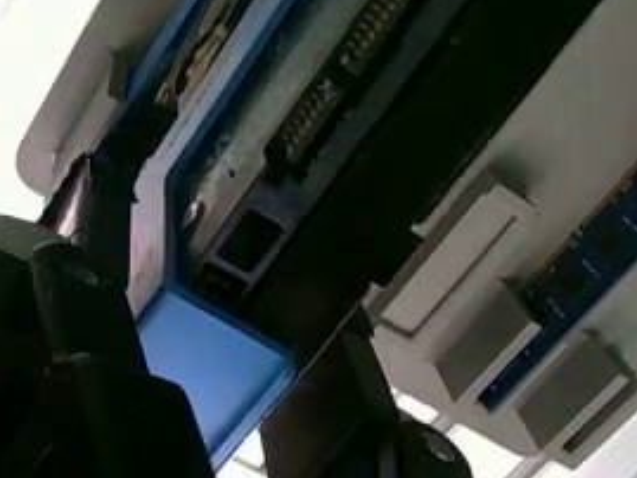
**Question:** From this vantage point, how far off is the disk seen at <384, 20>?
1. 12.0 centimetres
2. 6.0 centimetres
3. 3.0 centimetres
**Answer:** 1

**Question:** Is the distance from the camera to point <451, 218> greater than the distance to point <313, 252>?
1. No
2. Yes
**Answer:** 2

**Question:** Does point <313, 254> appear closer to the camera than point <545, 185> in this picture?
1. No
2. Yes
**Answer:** 2

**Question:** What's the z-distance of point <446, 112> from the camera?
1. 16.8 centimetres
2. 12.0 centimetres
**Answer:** 2

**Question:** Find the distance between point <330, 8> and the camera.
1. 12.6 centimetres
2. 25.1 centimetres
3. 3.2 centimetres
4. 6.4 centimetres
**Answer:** 1

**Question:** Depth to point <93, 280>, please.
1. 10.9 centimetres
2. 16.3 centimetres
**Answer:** 1

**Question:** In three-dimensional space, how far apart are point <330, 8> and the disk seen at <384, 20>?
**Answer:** 1.0 centimetres

